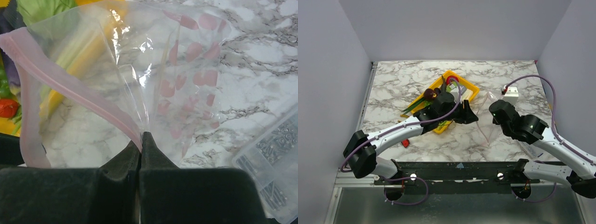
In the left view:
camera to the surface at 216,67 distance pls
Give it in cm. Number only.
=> 39.3
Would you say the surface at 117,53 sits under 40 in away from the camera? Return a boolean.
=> true
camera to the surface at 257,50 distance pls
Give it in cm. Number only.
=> 39.7
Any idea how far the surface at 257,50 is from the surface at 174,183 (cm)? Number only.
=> 45.6
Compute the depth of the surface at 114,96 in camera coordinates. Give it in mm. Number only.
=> 394
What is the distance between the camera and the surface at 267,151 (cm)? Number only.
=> 33.6
